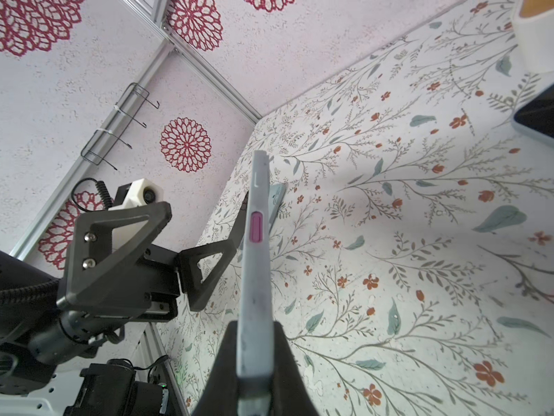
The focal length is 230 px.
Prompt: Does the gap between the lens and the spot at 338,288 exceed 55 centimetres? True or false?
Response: False

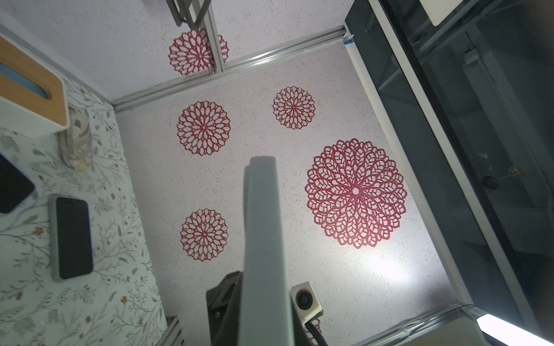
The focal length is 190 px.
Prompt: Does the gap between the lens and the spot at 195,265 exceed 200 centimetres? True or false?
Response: False

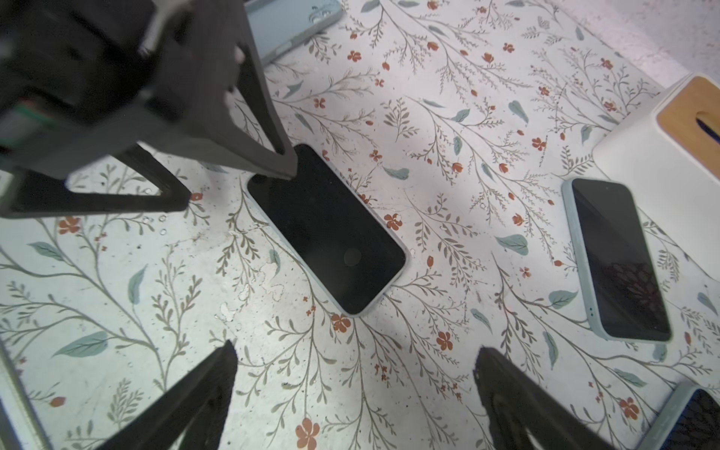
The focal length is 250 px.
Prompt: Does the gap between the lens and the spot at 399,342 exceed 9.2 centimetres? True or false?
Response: True

